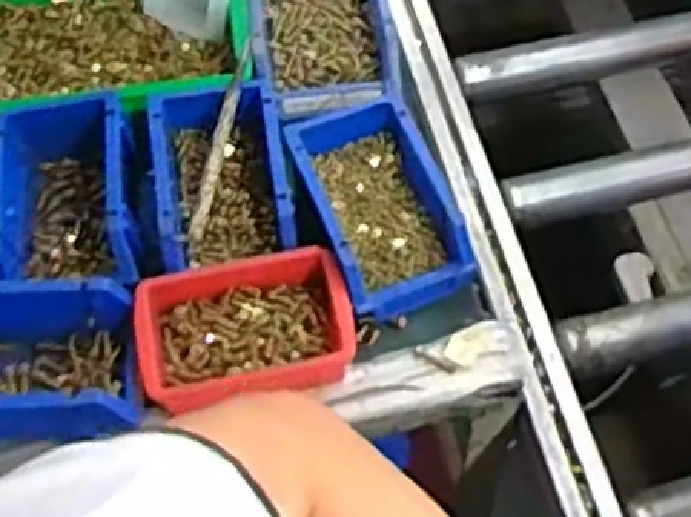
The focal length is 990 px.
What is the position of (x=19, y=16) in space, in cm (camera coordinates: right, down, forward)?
(-29.6, -22.2, 91.3)

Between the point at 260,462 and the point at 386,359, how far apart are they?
1.353ft

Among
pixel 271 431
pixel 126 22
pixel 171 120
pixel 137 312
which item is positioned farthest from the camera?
pixel 126 22

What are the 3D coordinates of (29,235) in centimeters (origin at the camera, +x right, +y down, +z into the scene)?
(-24.8, -2.0, 80.5)

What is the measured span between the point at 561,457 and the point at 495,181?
0.259 metres

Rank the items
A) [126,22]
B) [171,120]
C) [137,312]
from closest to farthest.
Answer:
1. [137,312]
2. [171,120]
3. [126,22]

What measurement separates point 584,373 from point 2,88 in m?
0.563

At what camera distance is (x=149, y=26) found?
3.000 ft

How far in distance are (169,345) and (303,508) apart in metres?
0.416

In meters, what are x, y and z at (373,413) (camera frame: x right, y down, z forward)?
(0.022, 0.112, 0.734)

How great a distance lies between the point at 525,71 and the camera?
963mm

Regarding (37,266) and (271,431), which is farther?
(37,266)

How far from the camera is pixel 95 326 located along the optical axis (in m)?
0.750

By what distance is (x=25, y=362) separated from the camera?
75.5cm

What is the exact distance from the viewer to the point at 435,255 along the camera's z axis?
785 millimetres

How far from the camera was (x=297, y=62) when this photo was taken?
87.2 cm

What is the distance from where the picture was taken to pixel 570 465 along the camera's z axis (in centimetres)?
74.2

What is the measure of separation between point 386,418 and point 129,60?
0.403m

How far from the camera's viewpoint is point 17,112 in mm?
803

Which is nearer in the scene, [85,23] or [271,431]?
[271,431]

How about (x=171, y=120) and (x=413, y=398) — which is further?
(x=171, y=120)

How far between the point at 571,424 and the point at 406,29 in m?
0.429

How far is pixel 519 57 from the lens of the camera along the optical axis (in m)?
0.955
